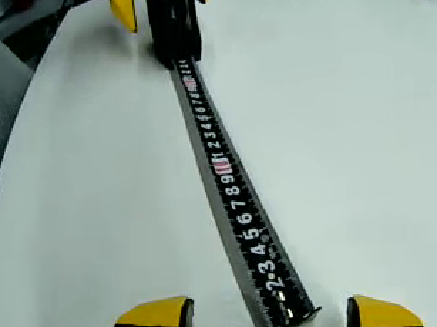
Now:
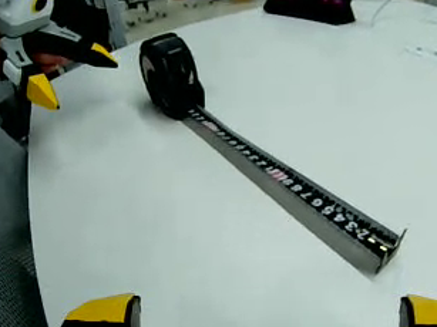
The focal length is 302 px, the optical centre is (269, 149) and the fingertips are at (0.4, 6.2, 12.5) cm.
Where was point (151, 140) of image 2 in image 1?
[132, 86]
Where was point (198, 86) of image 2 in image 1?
[196, 33]
